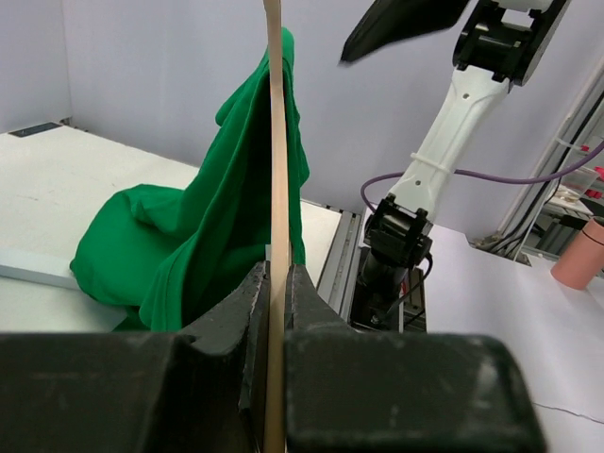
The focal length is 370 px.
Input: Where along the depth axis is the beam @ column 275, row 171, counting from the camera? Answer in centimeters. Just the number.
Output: 16.0
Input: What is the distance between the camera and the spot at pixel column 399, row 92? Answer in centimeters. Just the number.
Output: 70.8
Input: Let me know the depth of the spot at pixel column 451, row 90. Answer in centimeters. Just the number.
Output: 45.8
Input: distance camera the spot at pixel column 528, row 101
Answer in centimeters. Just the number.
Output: 66.8
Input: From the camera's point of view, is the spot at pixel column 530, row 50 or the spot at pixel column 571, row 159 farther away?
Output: spot at pixel column 571, row 159
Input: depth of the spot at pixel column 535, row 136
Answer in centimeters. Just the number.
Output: 69.1
